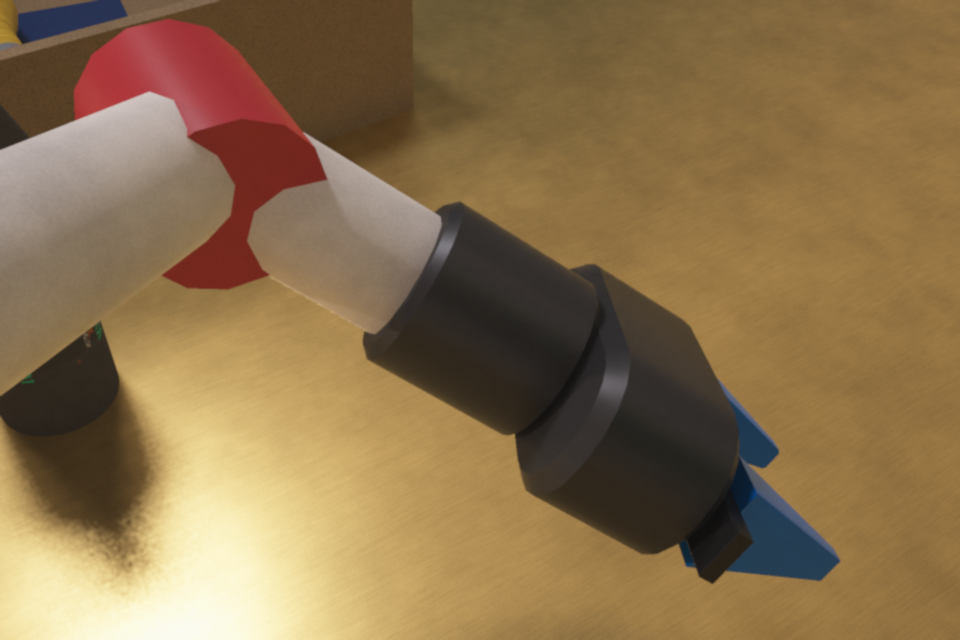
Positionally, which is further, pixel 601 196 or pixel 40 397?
pixel 601 196

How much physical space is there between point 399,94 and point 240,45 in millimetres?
136

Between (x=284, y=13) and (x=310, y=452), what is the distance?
28.4 cm

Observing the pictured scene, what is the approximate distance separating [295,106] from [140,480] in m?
0.286

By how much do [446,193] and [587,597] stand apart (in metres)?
0.303

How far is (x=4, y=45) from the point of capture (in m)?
0.651

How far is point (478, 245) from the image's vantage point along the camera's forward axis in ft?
0.905

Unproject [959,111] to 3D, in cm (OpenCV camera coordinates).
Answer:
(36.8, -16.0, 73.4)

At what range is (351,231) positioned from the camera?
268mm

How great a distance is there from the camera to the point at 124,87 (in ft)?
0.845

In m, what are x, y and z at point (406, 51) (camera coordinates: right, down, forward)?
(-0.052, -0.189, 0.671)

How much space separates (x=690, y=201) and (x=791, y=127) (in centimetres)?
13.1

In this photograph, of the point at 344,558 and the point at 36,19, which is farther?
the point at 36,19

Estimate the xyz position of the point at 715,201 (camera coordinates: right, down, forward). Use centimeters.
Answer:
(15.8, -7.9, 64.0)

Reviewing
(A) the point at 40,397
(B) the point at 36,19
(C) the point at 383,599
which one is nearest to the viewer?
(C) the point at 383,599

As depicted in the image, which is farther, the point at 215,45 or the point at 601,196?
the point at 601,196

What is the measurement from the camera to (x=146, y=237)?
0.695 feet

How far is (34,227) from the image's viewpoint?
18.0 cm

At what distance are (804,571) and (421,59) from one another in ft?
1.836

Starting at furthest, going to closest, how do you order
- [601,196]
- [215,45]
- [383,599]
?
[601,196] → [383,599] → [215,45]

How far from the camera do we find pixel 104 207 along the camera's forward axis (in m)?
0.199

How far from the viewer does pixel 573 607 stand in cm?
42.2

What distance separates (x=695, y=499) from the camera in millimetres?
269
